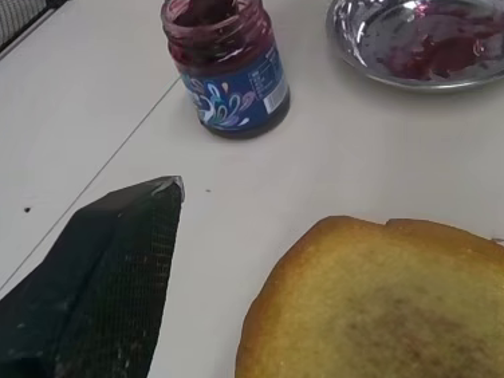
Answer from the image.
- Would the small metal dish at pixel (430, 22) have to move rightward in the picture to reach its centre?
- no
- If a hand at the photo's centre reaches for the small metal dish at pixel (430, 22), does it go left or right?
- right
